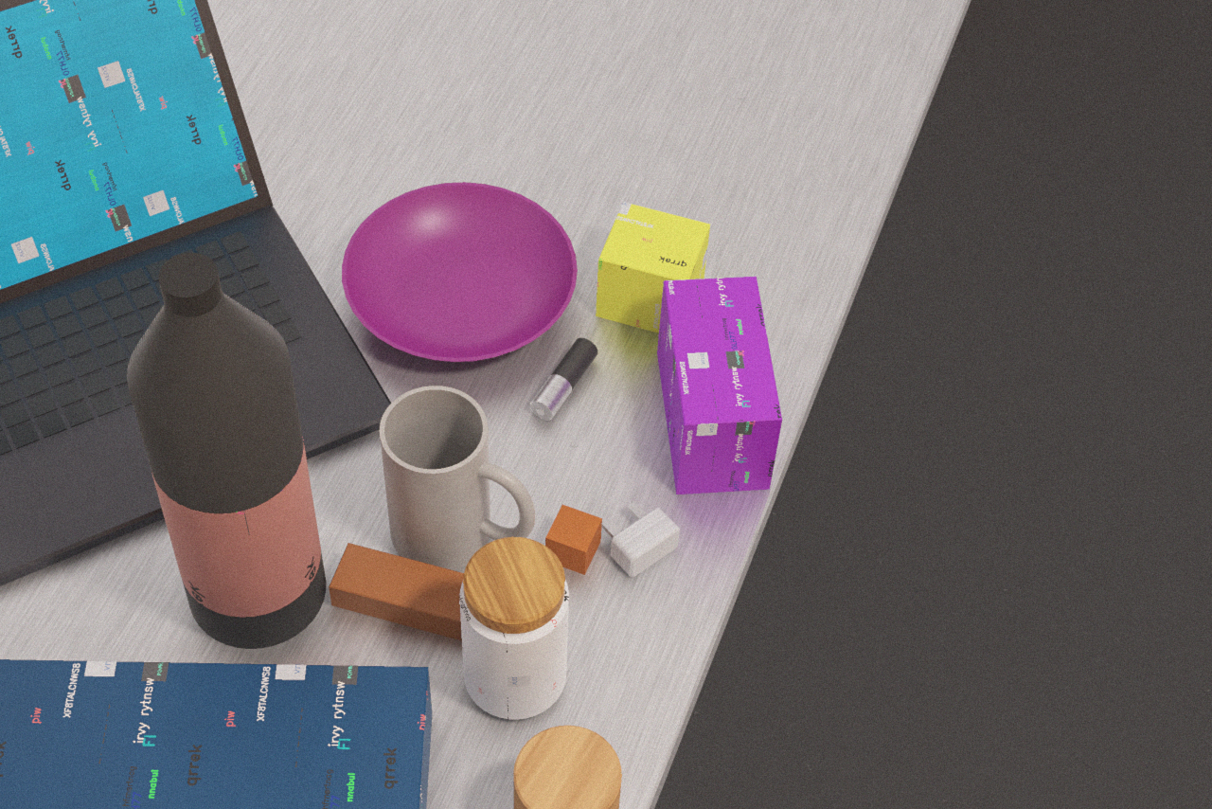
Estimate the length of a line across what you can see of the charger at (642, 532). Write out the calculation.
Physical span ≈ 4.4 cm
Edges: (611, 554), (667, 516)
Span in the image = √((667 − 611)² + (554 − 516)²) = 68 px
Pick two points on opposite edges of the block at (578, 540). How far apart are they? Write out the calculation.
Physical span ≈ 3.2 cm
Edges: (550, 527), (595, 549)
Span in the image = √((595 − 550)² + (549 − 527)²) = 50 px
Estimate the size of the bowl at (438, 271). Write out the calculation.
Physical span ≈ 16.7 cm
Edges: (342, 271), (577, 271)
Span in the image = 577 − 342 = 235 px
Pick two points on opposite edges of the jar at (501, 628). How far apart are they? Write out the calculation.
Physical span ≈ 6.2 cm
Edges: (461, 628), (567, 628)
Span in the image = 567 − 461 = 106 px
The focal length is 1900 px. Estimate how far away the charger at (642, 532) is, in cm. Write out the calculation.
Distance from the camera = focal length × physical span / span in the image = 1900 × 4.4 / 68 = 122.9 cm
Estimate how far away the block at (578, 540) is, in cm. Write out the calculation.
Distance from the camera = focal length × physical span / span in the image = 1900 × 3.2 / 50 = 121.6 cm
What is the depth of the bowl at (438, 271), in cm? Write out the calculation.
Distance from the camera = focal length × physical span / span in the image = 1900 × 16.7 / 235 = 135.0 cm
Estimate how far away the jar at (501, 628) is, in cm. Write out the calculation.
Distance from the camera = focal length × physical span / span in the image = 1900 × 6.2 / 106 = 111.1 cm
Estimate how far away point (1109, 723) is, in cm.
199.7
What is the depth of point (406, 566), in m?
1.206
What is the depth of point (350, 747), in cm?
109.0
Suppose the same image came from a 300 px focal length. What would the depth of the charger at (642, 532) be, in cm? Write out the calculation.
Distance from the camera = focal length × physical span / span in the image = 300 × 4.4 / 68 = 19.4 cm
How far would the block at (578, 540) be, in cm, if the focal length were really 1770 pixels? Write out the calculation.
Distance from the camera = focal length × physical span / span in the image = 1770 × 3.2 / 50 = 113.3 cm
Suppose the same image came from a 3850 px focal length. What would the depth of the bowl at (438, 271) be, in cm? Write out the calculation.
Distance from the camera = focal length × physical span / span in the image = 3850 × 16.7 / 235 = 273.6 cm
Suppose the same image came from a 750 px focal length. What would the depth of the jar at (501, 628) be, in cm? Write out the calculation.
Distance from the camera = focal length × physical span / span in the image = 750 × 6.2 / 106 = 43.9 cm
